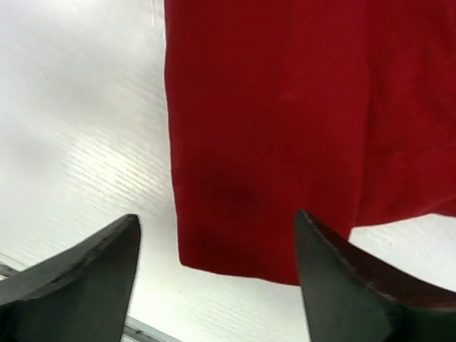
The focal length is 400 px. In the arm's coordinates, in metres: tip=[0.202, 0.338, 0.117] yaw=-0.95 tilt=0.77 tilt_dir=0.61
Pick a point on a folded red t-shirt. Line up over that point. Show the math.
Folded red t-shirt: pixel (279, 78)
Where the gripper would land: (220, 195)
Gap right in the image ≈ 0.030 m
Gap up in the image ≈ 0.060 m
Image right, in the arm's axes = (cos(yaw), sin(yaw)) = (cos(-0.95), sin(-0.95)) = (0.582, -0.813)
Image up, in the arm's axes = (-sin(yaw), cos(yaw)) = (0.813, 0.582)
Move = gap right · image right + gap up · image up = 0.030 · (0.582, -0.813) + 0.060 · (0.813, 0.582) = (0.066, 0.011) m
New position = tip + move = (0.202, 0.338) + (0.066, 0.011) = (0.268, 0.349) m
Distance to move = √(0.066² + 0.011²) = 0.067 m
Lined up to begin with (within 0.02 m)? 0.067 ≥ 0.02, so no
